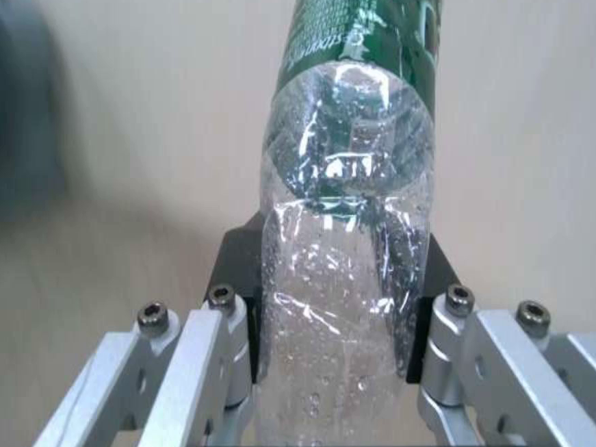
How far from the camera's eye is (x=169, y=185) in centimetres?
72.9

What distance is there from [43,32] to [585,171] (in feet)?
3.143

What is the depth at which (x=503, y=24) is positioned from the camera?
1.586 feet

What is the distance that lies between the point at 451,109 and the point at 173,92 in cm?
50.7

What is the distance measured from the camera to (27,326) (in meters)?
0.504

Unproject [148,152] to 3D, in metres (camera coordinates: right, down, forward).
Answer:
(-0.323, -0.114, 0.715)

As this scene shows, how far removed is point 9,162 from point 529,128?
87.0 cm

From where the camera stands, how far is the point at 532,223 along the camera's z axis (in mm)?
565

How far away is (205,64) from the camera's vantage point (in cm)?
61.5

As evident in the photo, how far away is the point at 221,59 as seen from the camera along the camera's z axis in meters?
0.606

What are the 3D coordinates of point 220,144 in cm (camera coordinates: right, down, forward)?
(-15.4, -11.8, 66.4)

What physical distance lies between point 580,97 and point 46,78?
2.983 feet

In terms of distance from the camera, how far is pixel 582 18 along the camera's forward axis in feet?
1.506

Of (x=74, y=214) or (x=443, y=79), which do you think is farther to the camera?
(x=74, y=214)

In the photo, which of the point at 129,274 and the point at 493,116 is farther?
the point at 129,274

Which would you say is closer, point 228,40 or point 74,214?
point 228,40

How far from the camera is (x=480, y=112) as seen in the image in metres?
0.529
